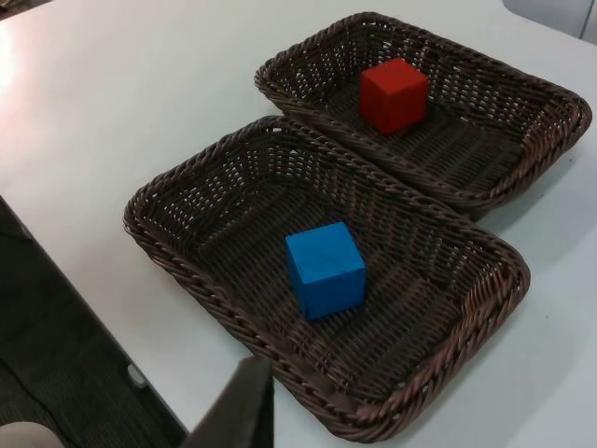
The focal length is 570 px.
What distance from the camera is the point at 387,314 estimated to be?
450 mm

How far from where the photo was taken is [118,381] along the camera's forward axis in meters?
1.262

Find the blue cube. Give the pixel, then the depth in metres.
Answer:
(325, 268), 0.418 metres

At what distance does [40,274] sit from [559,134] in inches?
52.51

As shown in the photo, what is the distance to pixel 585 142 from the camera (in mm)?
595

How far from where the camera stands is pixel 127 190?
581 mm

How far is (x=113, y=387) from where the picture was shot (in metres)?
1.253

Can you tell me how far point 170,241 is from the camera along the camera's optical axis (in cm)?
49.3

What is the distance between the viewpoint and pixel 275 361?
374 mm

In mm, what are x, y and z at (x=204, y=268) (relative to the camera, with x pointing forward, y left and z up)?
(495, 81, -25)

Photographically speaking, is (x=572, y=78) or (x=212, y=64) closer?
(x=572, y=78)

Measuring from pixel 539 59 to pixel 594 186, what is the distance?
22.8cm

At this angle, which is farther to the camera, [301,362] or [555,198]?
[555,198]

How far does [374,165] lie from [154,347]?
0.240 metres

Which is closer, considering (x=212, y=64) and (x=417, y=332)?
(x=417, y=332)

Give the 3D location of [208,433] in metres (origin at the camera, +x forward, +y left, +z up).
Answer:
(0.085, 0.013, -0.029)

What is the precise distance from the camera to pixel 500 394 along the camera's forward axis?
41.3 cm

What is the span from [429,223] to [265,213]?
0.158 meters
